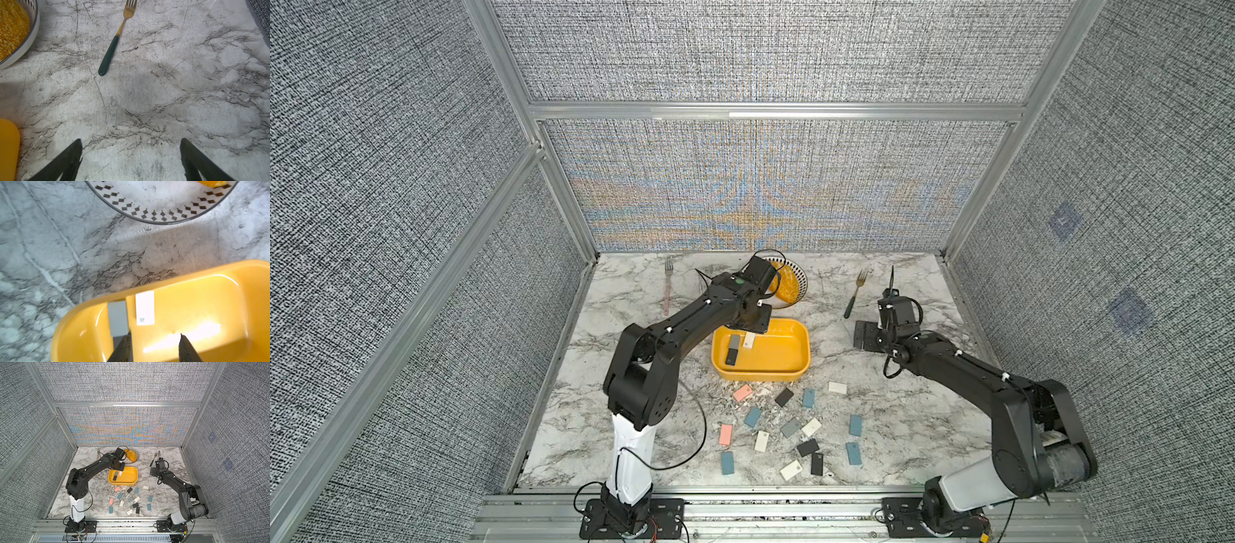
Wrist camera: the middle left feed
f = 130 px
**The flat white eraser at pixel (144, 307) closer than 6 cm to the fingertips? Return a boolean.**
false

